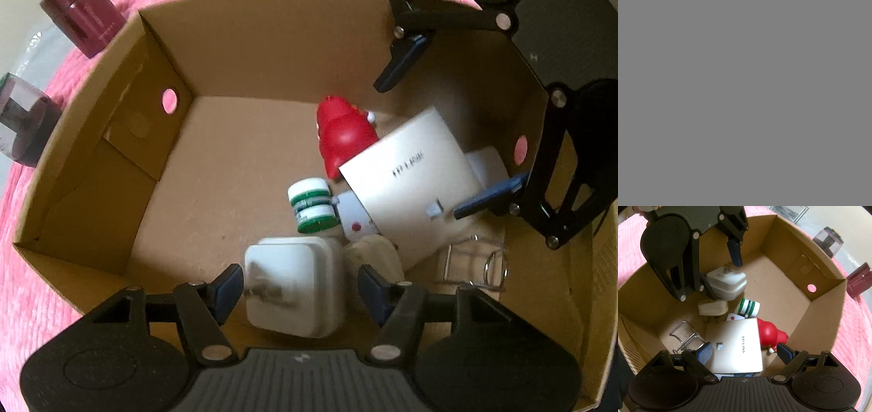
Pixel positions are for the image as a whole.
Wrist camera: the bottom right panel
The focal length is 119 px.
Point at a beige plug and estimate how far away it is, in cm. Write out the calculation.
Location: (713, 307)
Opposite edges: (697, 307), (728, 307)
Apparent size = 728 - 697 = 31 px
Physical size ≈ 5.0 cm
Depth = focal length · physical size / apparent size = 119 · 5.0 / 31 = 19.2 cm
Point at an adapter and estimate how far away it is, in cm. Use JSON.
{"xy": [726, 285], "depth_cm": 16.9}
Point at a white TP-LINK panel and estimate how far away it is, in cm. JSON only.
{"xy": [737, 345], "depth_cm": 17.3}
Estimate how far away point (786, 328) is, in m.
0.246
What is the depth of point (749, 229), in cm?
18.3
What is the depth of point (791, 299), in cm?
27.5
